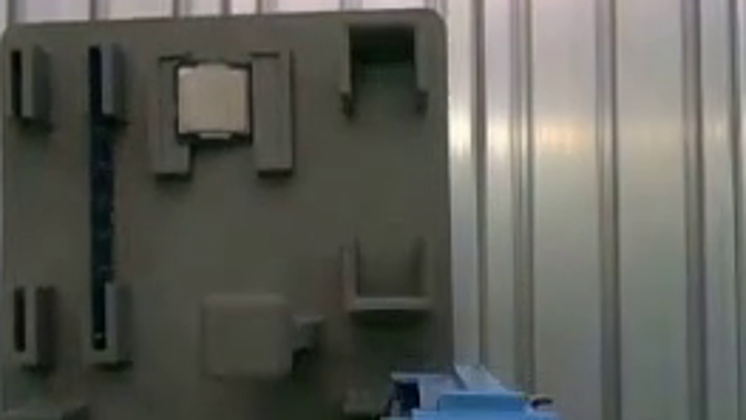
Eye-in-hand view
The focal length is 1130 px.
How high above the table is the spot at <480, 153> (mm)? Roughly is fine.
0
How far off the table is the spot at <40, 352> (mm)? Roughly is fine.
25
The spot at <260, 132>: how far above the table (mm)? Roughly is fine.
17
